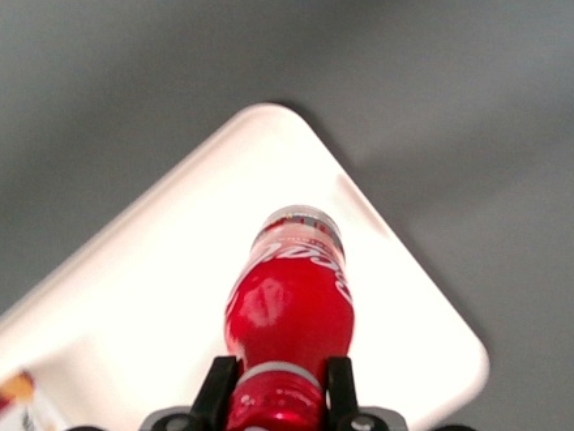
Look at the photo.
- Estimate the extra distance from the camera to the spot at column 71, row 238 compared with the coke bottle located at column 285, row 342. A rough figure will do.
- 23 cm
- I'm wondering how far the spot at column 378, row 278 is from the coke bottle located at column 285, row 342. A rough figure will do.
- 22 cm
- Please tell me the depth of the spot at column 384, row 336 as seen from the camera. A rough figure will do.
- 37 cm
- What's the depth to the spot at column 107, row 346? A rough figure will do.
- 39 cm
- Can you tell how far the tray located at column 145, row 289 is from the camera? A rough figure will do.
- 38 cm
